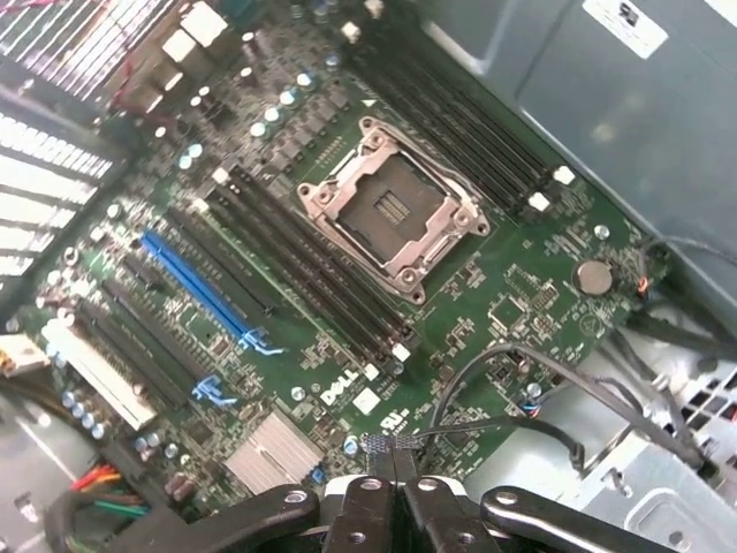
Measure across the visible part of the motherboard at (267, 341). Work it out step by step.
Actual size ≈ 31.3 cm
Edges: (136, 483), (494, 99)
Apparent size = √((494 - 136)² + (483 - 99)²) = 525 px
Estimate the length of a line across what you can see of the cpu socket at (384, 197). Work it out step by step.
Actual size ≈ 8.4 cm
Edges: (344, 159), (444, 254)
Apparent size = √((444 - 344)² + (254 - 159)²) = 138 px
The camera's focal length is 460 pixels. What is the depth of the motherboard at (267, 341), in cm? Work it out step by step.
Distance = focal length · actual size / apparent size = 460 · 31.3 / 525 = 27.4 cm
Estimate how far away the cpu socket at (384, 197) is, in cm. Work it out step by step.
Distance = focal length · actual size / apparent size = 460 · 8.4 / 138 = 28.0 cm
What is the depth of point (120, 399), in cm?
27.1
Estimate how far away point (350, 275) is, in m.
0.271
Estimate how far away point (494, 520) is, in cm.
9.8
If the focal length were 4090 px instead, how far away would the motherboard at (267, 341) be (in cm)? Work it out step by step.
Distance = focal length · actual size / apparent size = 4090 · 31.3 / 525 = 243.8 cm
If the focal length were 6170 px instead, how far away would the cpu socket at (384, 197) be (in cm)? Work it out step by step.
Distance = focal length · actual size / apparent size = 6170 · 8.4 / 138 = 375.6 cm
